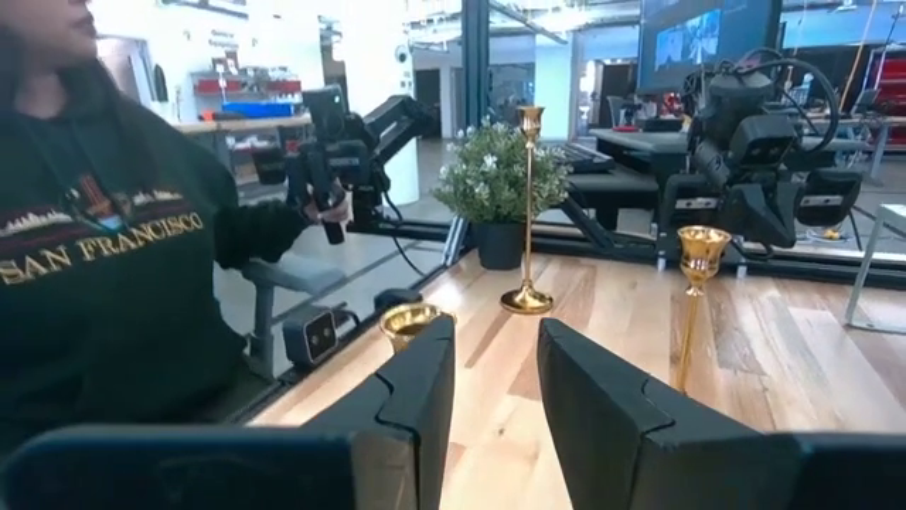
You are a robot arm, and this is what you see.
Is the fingertip distance to the dark sweatshirt at x=98, y=284 shorter than 30 centimetres? (Y/N)
=> N.
